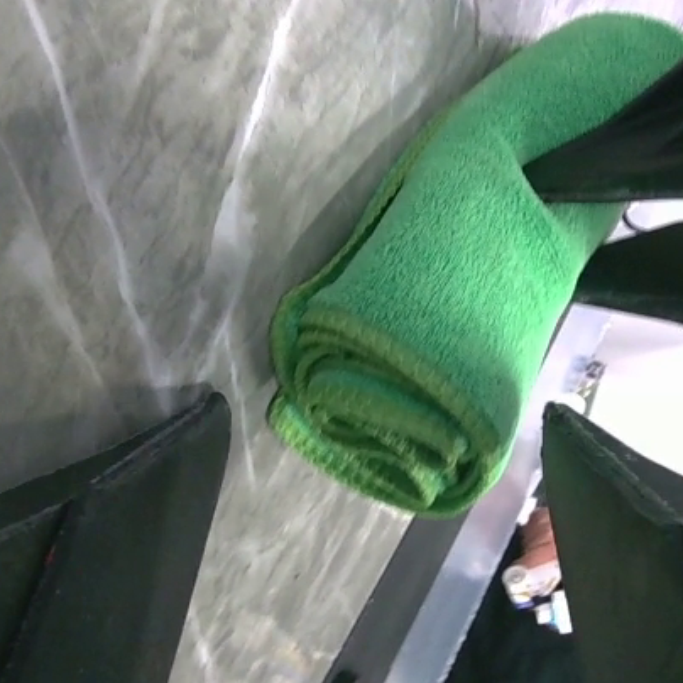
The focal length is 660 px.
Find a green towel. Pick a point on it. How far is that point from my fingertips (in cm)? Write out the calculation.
Where the fingertips would meet: pixel (378, 414), depth ≈ 14.9 cm
Green towel: pixel (409, 349), depth ≈ 14.3 cm
Ahead = object depth - fingertip depth = 14.3 - 14.9 = -0.6 cm
Right of the fingertips ≈ 0.7 cm
Down from the fingertips ≈ -1.5 cm
Distance = √(ahead² + right² + down²) = √((-0.6)² + 0.7² + (-1.5)²) = 1.8 cm
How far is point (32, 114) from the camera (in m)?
0.087
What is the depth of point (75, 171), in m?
0.096
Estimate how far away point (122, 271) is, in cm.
11.1
